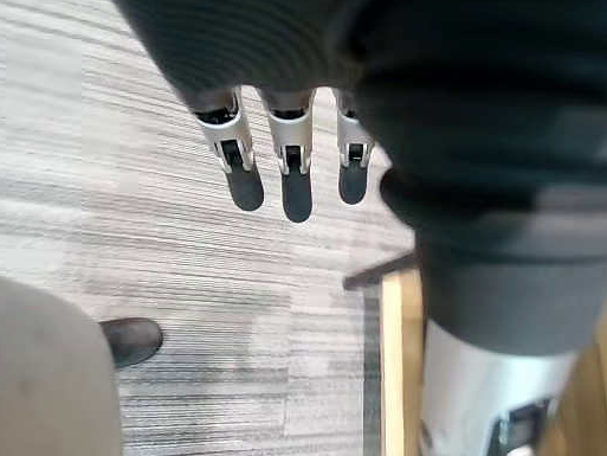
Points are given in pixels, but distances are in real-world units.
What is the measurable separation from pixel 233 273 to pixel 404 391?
0.308 metres

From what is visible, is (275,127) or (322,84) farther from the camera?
(275,127)

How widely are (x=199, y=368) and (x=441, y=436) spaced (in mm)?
491

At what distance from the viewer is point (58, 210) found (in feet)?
1.648

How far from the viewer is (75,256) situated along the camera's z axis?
49.2 cm

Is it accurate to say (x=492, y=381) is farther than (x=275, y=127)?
No

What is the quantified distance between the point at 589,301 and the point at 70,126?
63.6 cm

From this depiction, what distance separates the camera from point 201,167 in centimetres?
58.6

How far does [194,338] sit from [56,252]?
0.213 meters

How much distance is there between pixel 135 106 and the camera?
57.7 centimetres

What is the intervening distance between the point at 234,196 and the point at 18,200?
1.543 ft

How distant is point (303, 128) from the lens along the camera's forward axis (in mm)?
141

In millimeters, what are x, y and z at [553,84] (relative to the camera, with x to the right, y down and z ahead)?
(26, -15, 38)

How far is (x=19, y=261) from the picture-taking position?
47.2cm

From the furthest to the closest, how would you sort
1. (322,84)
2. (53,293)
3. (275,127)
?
(53,293)
(275,127)
(322,84)

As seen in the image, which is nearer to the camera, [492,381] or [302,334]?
[492,381]

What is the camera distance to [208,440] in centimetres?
47.9

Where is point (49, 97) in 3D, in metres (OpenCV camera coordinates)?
(-0.361, -0.183, 0.540)

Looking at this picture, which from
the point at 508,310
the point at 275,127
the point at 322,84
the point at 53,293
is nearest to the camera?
the point at 508,310

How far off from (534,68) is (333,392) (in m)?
0.588

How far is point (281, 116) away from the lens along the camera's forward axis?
12.6 centimetres

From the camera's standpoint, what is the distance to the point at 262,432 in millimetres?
502

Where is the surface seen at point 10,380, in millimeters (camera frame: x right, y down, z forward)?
(-104, 55, 126)
